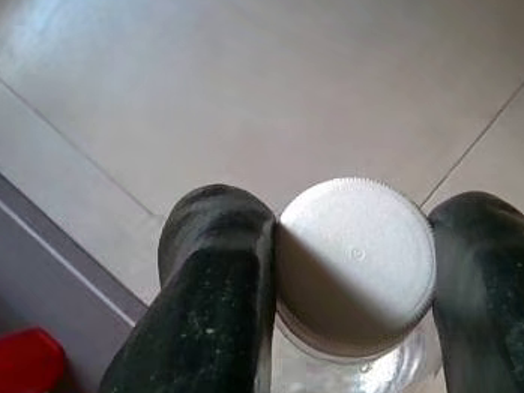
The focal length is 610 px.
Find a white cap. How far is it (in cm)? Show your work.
Pixel: (355, 243)
Edge pixels: (355, 179), (355, 356)
Apparent size = 356 − 179 = 177 px
Physical size ≈ 2.7 cm
Distance from the camera = focal length × physical size ÷ apparent size = 610 × 2.7 ÷ 177 = 9.3 cm
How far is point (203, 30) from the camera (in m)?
0.680
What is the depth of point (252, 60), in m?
0.664
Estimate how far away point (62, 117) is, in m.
0.740
